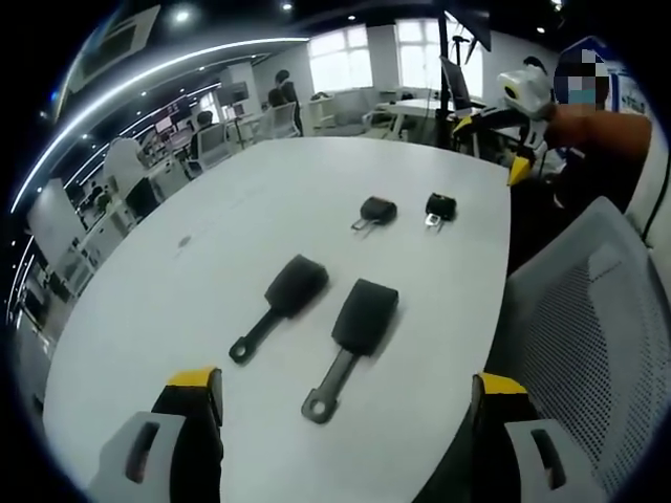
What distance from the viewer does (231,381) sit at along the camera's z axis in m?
0.199

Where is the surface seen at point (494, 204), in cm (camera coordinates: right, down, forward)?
(30.1, -12.8, 36.2)

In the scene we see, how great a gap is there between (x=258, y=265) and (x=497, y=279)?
1.124 feet

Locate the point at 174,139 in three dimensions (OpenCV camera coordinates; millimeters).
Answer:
(-2676, -2027, 2285)

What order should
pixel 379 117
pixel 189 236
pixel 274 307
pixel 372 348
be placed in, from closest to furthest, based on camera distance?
pixel 372 348, pixel 274 307, pixel 189 236, pixel 379 117

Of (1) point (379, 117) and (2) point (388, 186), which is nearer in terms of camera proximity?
(2) point (388, 186)

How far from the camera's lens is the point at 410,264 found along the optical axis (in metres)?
0.285

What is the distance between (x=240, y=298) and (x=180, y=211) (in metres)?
0.490

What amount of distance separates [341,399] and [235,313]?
171mm

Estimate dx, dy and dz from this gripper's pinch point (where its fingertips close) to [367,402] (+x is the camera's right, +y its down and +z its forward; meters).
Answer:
(0.018, 0.065, 0.063)

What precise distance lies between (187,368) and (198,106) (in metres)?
4.084

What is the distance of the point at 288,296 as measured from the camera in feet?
0.803

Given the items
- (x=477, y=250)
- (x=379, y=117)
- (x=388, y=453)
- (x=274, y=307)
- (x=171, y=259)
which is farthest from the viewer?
(x=379, y=117)

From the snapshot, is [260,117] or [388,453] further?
[260,117]

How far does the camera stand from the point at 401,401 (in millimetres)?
175

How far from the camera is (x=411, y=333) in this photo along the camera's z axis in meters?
0.221

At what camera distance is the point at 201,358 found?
217 mm

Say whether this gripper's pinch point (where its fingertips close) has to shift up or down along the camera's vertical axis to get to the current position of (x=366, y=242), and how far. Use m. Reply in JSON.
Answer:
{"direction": "up", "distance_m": 0.096}

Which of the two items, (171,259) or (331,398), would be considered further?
(171,259)

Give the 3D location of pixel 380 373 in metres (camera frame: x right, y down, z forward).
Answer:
(0.034, 0.101, 0.197)

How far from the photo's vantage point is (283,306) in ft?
0.809

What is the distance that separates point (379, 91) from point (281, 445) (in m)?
4.178

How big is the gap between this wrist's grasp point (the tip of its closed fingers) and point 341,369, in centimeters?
9.2

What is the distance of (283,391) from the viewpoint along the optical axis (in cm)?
19.2

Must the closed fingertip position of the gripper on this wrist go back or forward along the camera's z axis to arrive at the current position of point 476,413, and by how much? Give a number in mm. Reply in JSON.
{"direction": "back", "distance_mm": 48}

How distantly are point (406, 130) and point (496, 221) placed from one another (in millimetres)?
2115

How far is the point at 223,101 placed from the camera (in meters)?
2.213
